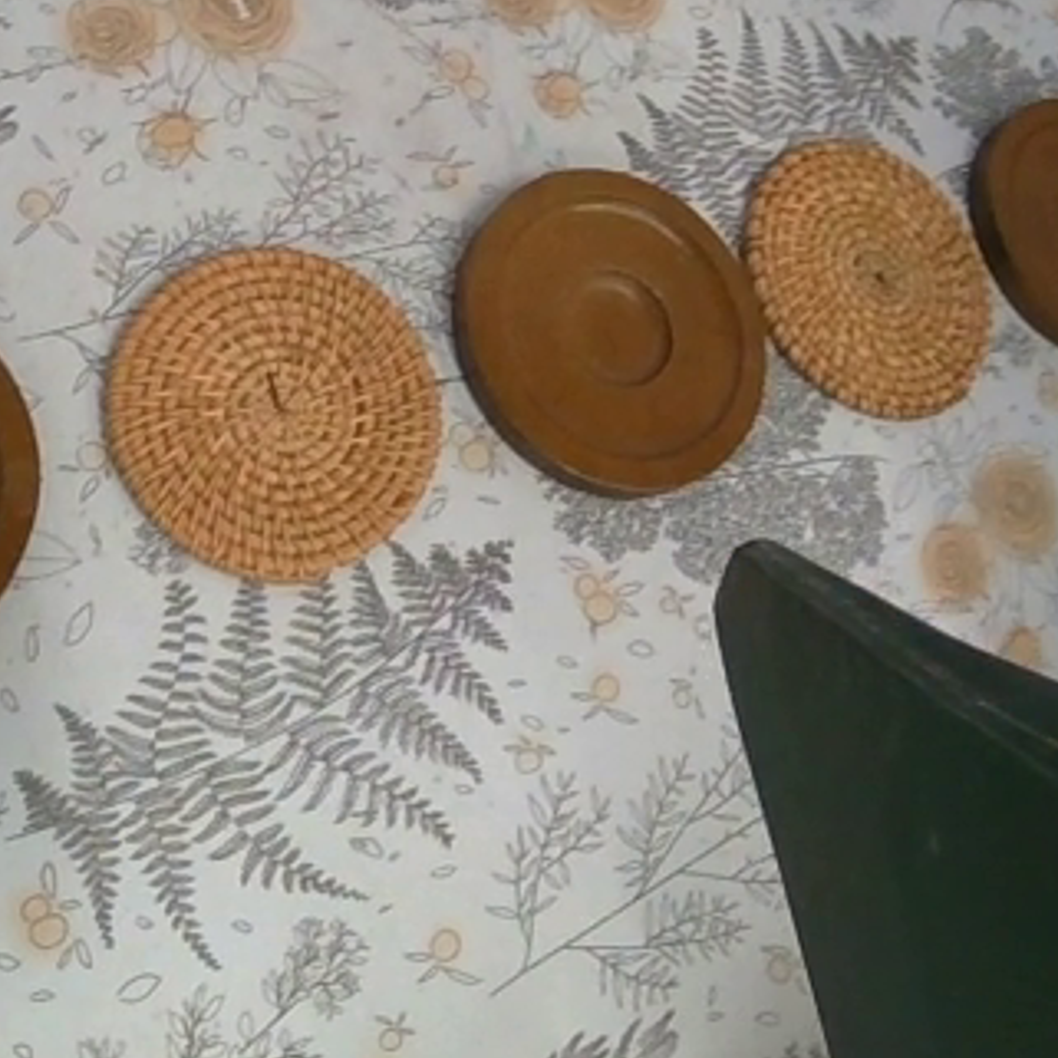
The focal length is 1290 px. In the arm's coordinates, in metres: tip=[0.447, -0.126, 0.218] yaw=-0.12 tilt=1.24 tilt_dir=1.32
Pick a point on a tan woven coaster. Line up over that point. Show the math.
Tan woven coaster: pixel (271, 390)
Spot straight below the gripper: (77, 733)
Offset right in the picture: about 0.047 m
Offset up in the picture: about 0.096 m
Picture right, in the arm's axes = (cos(yaw), sin(yaw)) = (cos(-0.12), sin(-0.12)) = (0.993, -0.120)
Picture up, in the arm's axes = (-sin(yaw), cos(yaw)) = (0.120, 0.993)
Move = offset right * picture right + offset up * picture up = 0.047 * (0.993, -0.120) + 0.096 * (0.120, 0.993) = (0.058, 0.090) m
New position = tip + move = (0.447, -0.126) + (0.058, 0.090) = (0.505, -0.036) m
Distance to move = sqrt(0.058^2 + 0.090^2) = 0.107 m
Lined up before the move (within 0.02 m)? 0.107 >= 0.02, so no
